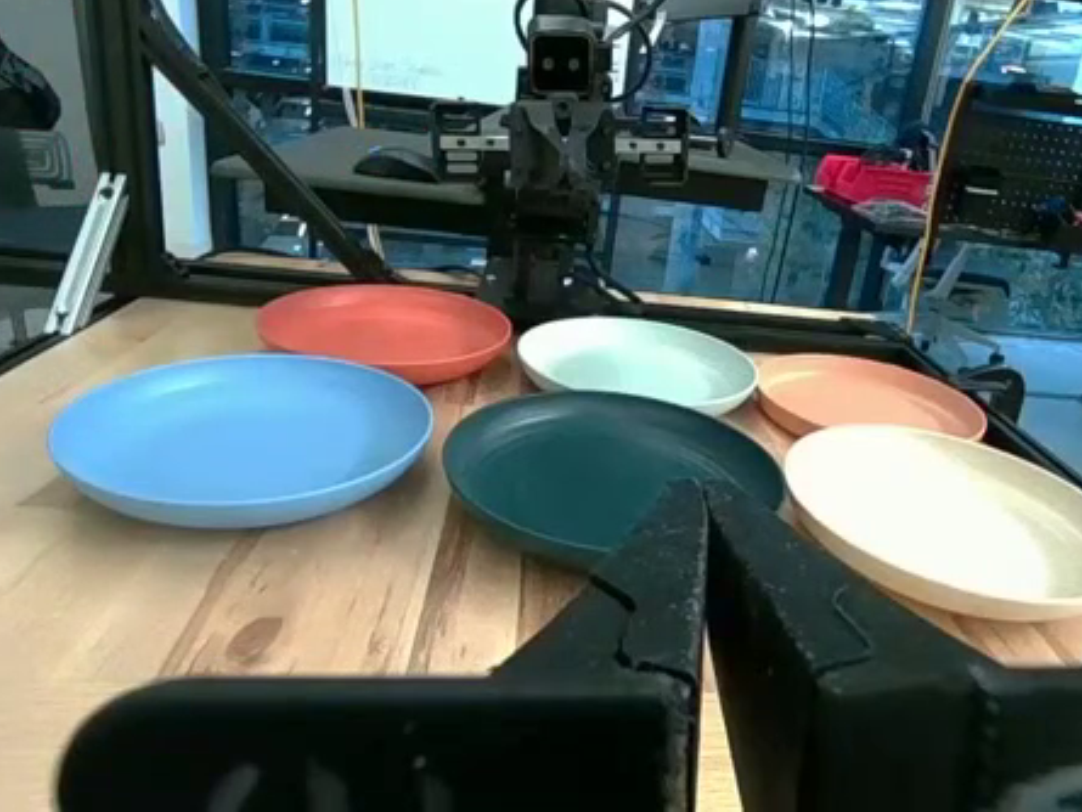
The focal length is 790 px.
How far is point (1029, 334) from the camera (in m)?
3.83
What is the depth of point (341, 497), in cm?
39.9
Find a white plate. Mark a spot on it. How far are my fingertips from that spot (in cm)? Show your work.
Where the fingertips would meet: pixel (709, 507), depth ≈ 10.9 cm
White plate: pixel (609, 353), depth ≈ 68.6 cm
Ahead = object depth − fingertip depth = 68.6 − 10.9 = 57.7 cm
Right of the fingertips ≈ -3.1 cm
Down from the fingertips ≈ -3.6 cm
Straight-line distance = √(ahead² + right² + down²) = √(57.7² + (-3.1)² + (-3.6)²) = 57.9 cm
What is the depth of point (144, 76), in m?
0.65
